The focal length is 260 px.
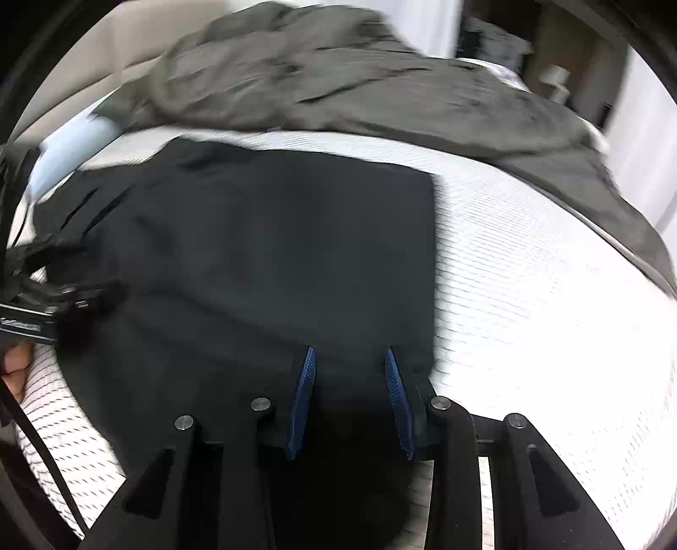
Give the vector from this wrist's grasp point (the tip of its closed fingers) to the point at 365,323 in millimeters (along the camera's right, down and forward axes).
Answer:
(9, -19, 10)

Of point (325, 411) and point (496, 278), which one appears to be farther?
point (496, 278)

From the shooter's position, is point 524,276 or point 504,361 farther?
point 524,276

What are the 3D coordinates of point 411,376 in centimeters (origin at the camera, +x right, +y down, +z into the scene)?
(2.5, 3.3, 9.4)

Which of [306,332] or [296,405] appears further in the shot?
[306,332]

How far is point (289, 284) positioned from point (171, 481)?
0.395 feet

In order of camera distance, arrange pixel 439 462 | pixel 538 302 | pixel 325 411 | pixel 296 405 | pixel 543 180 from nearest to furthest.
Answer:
pixel 439 462 → pixel 296 405 → pixel 325 411 → pixel 538 302 → pixel 543 180

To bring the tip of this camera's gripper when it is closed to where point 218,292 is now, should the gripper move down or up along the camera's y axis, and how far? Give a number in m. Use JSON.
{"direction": "up", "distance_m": 0.035}

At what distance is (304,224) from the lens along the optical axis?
176 millimetres

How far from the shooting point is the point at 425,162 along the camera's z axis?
0.987 feet

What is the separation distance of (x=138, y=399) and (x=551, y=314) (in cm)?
28.2

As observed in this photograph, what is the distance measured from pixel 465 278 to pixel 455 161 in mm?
246

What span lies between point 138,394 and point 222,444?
3.34 inches

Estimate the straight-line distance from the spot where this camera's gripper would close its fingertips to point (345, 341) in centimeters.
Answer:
1.1

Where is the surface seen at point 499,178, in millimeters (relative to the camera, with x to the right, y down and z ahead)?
(226, -164, 313)

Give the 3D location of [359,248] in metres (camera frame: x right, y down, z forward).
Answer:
(0.008, -0.027, 0.171)

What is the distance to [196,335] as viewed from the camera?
4.96 inches

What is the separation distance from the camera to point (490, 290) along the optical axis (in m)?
0.163

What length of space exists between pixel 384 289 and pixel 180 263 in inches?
5.26

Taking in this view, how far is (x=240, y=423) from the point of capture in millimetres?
65

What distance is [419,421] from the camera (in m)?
0.071

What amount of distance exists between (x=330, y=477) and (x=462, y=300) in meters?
0.125

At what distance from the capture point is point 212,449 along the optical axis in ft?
0.197

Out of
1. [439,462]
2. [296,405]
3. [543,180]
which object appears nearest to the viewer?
[439,462]

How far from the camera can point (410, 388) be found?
0.285 feet

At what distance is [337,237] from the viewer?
0.567ft

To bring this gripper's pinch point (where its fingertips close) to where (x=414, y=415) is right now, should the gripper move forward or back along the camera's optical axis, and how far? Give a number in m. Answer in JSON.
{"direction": "back", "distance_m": 0.056}
